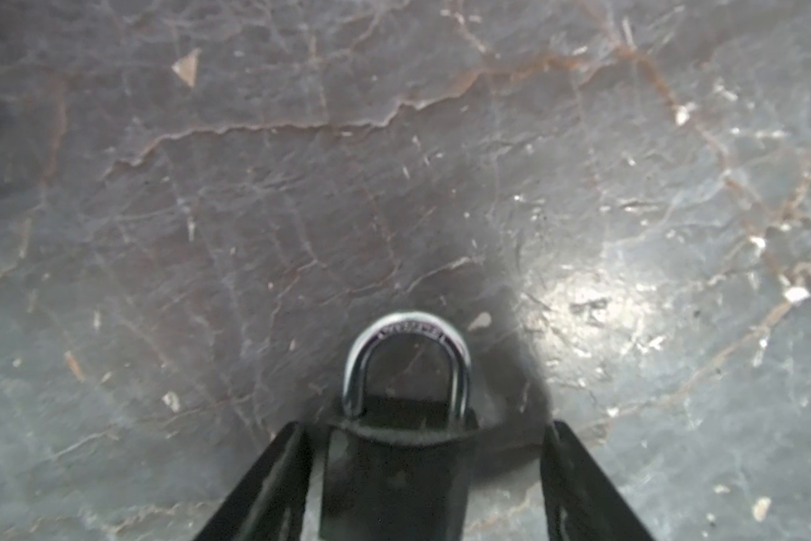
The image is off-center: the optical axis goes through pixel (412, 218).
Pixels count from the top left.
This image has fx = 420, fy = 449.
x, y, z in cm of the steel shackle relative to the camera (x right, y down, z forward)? (-0.4, 2.3, 9.2)
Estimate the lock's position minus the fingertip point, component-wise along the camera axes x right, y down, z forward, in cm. (-0.4, -0.7, -1.0)
